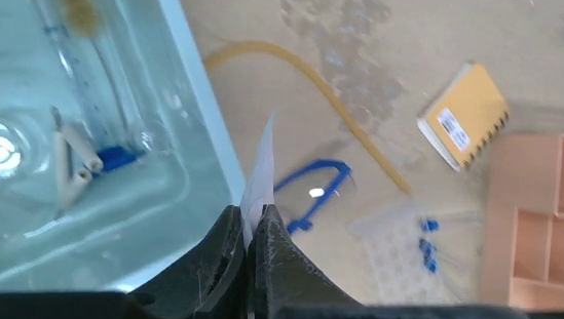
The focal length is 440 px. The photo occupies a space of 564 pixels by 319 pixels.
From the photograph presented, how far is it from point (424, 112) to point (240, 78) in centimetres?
21.5

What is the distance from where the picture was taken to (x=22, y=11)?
0.34m

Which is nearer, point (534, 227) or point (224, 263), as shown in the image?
point (224, 263)

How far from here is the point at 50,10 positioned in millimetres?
342

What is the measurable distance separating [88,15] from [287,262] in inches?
12.87

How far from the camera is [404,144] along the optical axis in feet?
1.59

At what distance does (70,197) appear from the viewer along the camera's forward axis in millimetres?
344

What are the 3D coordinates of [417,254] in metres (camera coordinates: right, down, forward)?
(0.151, 0.106, 0.497)

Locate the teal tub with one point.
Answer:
(181,104)

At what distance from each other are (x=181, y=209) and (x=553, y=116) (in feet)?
1.65

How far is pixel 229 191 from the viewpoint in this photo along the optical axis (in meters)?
0.27

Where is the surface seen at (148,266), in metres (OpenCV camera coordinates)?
(-0.075, 0.060, 0.251)

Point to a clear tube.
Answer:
(70,58)

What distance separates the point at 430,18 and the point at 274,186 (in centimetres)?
26.1

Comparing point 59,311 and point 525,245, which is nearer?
point 59,311

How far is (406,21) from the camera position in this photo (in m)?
0.48

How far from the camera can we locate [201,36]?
0.39 metres

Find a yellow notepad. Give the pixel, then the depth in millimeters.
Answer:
[465, 112], 501 millimeters

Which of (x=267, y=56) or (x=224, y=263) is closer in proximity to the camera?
(x=224, y=263)

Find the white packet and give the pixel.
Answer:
(261, 166)

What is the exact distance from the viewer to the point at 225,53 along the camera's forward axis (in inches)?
15.89
